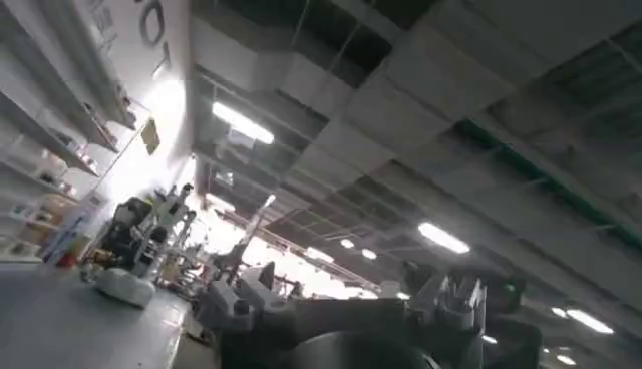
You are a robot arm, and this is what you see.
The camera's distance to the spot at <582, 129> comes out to 2.70 m.
